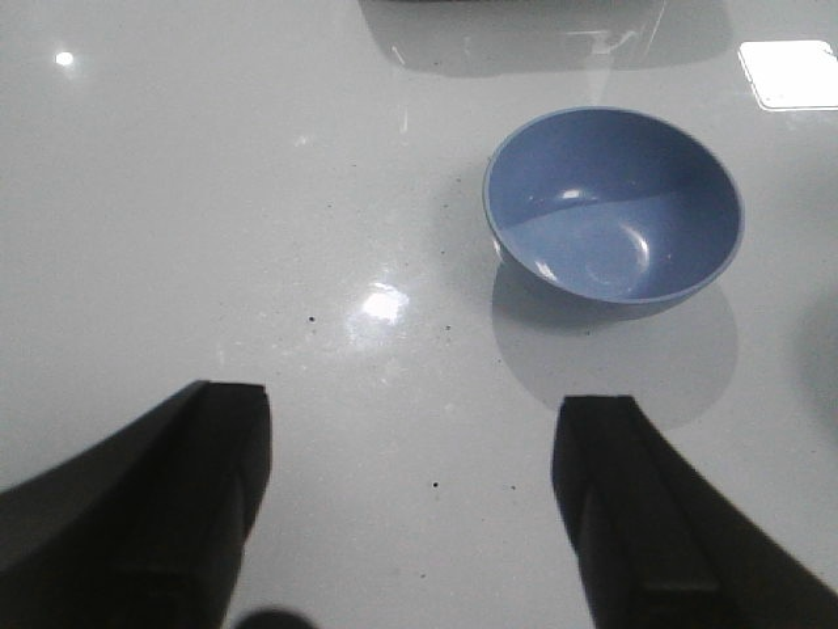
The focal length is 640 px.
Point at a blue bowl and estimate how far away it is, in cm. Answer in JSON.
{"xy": [614, 206], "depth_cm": 39.6}
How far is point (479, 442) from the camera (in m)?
0.325
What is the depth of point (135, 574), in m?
0.076
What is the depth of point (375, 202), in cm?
40.8
